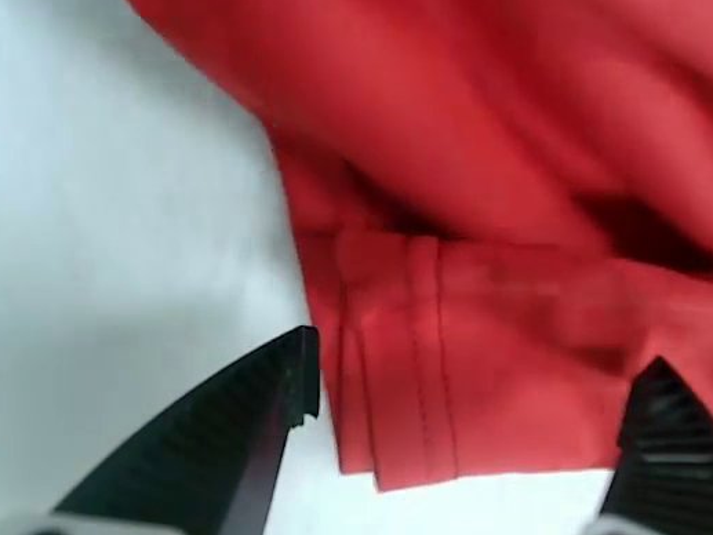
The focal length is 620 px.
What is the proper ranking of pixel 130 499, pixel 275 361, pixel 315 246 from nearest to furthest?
pixel 130 499 < pixel 275 361 < pixel 315 246

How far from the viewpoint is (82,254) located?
5.86 inches

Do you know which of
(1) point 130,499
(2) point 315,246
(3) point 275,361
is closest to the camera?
(1) point 130,499

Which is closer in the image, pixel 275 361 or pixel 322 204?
pixel 275 361

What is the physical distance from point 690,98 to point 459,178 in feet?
0.141

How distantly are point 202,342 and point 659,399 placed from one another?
99 millimetres

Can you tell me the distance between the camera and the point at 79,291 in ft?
0.491

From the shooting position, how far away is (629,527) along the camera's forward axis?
7.8 cm

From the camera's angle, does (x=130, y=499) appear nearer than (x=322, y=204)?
Yes

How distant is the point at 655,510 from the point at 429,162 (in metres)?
0.072

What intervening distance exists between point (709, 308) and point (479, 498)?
6.8 cm

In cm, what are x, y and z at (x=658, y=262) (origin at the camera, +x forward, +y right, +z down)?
(13.4, 6.5, -0.1)

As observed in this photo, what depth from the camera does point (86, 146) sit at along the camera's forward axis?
0.480ft

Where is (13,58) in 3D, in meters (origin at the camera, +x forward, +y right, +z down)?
(0.144, -0.080, -0.049)

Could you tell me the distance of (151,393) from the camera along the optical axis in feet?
0.500

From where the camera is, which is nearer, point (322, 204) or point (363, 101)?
point (363, 101)

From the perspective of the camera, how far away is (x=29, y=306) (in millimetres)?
150

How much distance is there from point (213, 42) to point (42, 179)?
5.8 cm

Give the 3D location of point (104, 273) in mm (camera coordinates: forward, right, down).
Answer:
(149, -60, 1)

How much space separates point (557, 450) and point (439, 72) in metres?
0.081

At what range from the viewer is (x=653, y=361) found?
12.1 cm

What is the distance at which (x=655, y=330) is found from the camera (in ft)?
0.420

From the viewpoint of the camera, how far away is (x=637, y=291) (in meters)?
0.129
